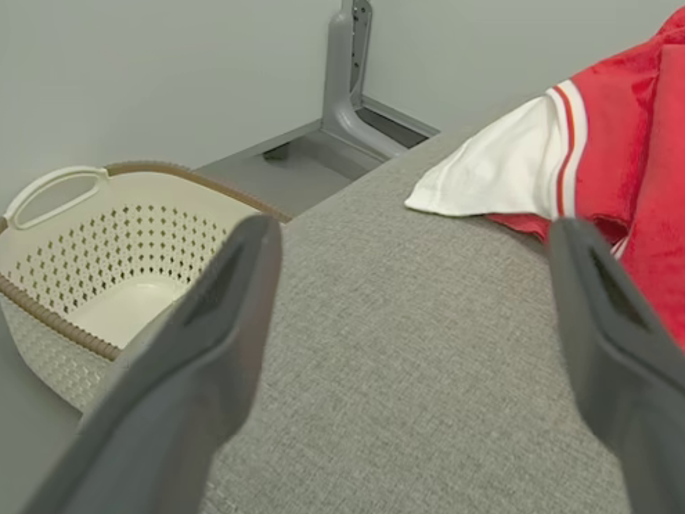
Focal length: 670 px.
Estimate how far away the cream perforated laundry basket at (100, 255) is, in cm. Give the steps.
Physical span ≈ 23.9 cm
Edge pixels: (14, 337), (189, 172)
Span in the image = √((189 - 14)² + (337 - 172)²) = 241 px
Depth = focal length × physical span / span in the image = 670 × 23.9 / 241 = 66.4 cm
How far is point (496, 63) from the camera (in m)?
0.977
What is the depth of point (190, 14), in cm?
75.5
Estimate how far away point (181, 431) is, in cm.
7.1
